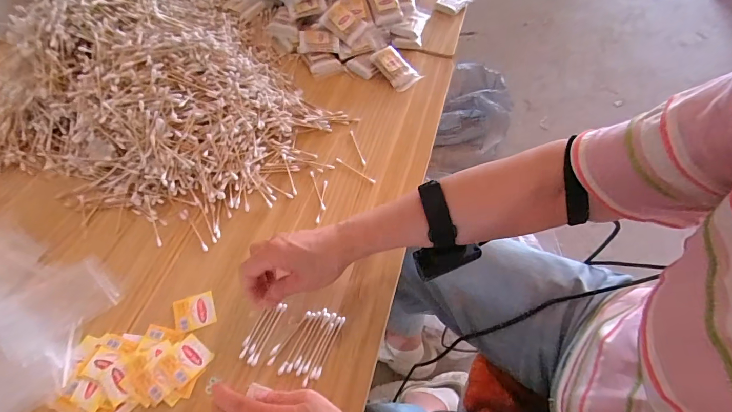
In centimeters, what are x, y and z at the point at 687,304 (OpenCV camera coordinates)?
(19.8, 6.1, 22.2)

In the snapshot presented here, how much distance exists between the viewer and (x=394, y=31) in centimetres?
77.8

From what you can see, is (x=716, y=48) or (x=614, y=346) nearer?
(x=614, y=346)

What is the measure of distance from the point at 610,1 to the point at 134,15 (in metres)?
2.36

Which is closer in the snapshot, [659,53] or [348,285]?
[348,285]

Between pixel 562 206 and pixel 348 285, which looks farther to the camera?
pixel 348 285

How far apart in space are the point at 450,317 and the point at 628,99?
160.8 centimetres

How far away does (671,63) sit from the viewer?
1.70 metres

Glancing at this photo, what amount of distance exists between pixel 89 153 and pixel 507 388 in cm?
65.9

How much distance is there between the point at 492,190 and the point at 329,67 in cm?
49.1

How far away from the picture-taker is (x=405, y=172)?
0.60m

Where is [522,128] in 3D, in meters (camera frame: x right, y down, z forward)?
(0.662, -0.326, 1.520)

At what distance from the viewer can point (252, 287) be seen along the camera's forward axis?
381 mm

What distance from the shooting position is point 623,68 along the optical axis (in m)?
1.68

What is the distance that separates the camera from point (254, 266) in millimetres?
363

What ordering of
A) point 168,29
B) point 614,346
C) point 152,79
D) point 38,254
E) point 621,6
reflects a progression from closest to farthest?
point 614,346 → point 38,254 → point 152,79 → point 168,29 → point 621,6

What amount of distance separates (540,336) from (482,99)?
1.00 metres

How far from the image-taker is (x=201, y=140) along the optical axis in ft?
1.76

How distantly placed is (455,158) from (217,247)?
989 millimetres

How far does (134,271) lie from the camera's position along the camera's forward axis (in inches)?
17.95

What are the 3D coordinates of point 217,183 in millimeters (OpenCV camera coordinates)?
(-219, -34, 528)

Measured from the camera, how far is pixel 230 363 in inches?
16.33

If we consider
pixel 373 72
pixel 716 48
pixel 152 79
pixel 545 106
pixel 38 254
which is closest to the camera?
pixel 38 254
